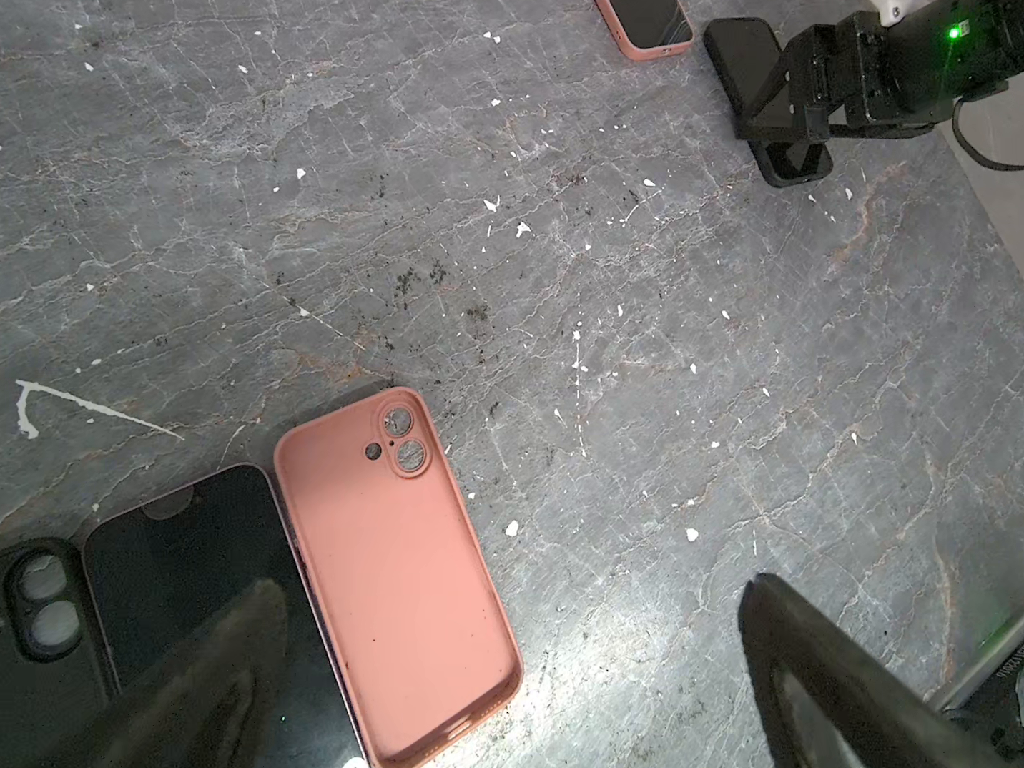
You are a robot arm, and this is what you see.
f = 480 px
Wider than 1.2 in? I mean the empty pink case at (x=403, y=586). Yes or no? Yes.
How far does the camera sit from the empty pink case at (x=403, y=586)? 9.1 in, roughly.
